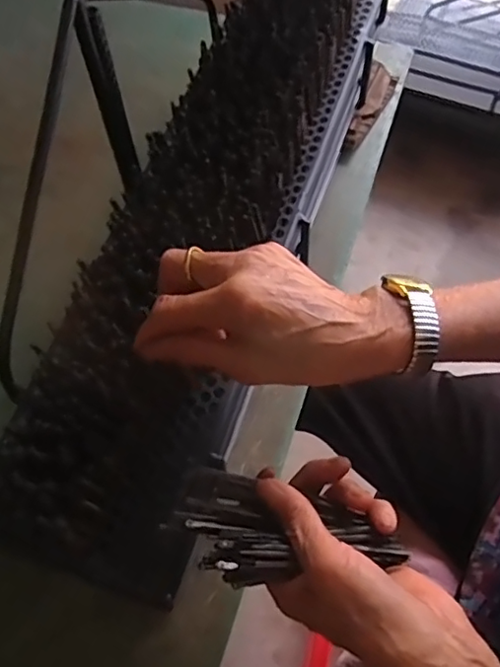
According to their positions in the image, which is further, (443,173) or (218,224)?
(443,173)

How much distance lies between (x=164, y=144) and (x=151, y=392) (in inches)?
8.57

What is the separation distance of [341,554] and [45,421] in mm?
197

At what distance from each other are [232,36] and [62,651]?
0.52m

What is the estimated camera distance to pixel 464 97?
130.3cm

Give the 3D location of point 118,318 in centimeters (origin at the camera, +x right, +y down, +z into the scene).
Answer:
(-8.9, -1.0, 40.0)

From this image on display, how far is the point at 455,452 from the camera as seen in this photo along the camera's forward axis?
0.55m

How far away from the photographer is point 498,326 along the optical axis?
347 mm

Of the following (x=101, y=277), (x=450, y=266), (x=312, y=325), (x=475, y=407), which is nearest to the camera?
(x=312, y=325)

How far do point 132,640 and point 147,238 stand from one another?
0.29m

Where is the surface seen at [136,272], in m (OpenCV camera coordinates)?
(-0.080, -0.043, 0.418)

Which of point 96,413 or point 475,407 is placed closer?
point 96,413

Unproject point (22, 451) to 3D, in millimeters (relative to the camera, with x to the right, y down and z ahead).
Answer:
(-141, 73, 360)

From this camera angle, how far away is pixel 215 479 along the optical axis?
34.6 centimetres

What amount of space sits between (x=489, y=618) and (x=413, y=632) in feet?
0.74

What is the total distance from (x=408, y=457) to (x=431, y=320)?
268mm

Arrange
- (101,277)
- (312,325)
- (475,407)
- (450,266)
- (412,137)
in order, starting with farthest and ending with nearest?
(412,137) → (450,266) → (475,407) → (101,277) → (312,325)

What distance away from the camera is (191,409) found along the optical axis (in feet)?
1.30

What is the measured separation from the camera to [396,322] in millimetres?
337

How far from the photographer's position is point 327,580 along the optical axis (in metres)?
0.30

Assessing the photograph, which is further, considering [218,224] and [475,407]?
[475,407]

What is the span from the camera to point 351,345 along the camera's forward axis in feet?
1.06

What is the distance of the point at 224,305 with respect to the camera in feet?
1.02
